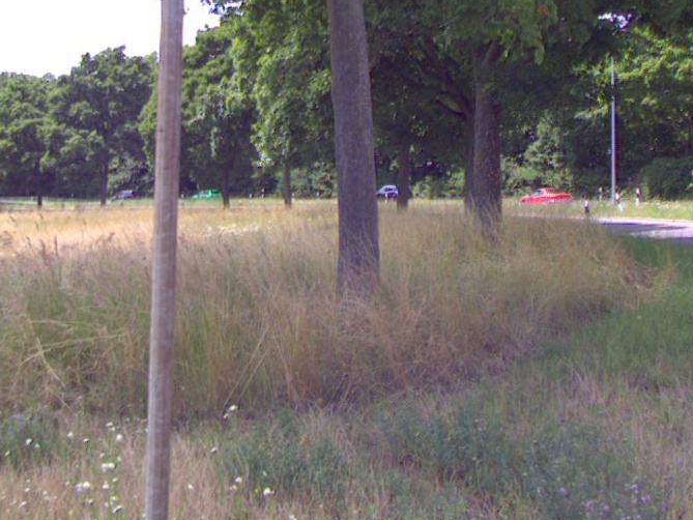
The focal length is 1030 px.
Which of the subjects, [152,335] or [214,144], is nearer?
[152,335]

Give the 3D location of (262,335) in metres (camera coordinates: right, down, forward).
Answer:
(-0.56, 0.47, 6.73)

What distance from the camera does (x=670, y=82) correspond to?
6635cm

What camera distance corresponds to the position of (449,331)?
8.29 m

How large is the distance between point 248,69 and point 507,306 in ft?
82.3

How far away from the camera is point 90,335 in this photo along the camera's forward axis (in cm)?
627

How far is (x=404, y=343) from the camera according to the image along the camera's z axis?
7583 mm

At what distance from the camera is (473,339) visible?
839 centimetres

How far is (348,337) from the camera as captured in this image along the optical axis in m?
6.93

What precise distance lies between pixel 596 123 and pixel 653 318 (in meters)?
64.0

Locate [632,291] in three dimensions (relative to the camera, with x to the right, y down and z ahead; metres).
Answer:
(3.39, 0.34, 13.28)

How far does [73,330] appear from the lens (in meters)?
6.45

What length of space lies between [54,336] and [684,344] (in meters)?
5.48

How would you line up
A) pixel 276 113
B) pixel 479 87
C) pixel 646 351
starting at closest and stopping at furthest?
pixel 646 351 < pixel 479 87 < pixel 276 113

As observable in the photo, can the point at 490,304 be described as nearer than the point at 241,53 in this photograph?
Yes

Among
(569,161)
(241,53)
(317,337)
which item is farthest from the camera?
(569,161)

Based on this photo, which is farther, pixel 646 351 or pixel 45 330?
pixel 646 351

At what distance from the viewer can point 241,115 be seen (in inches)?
2512

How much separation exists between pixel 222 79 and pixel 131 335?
202 ft

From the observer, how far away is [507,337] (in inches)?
346

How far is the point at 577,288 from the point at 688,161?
192 ft

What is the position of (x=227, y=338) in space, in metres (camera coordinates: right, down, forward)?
(-0.83, 0.51, 7.04)

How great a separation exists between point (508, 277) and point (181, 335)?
5463 millimetres
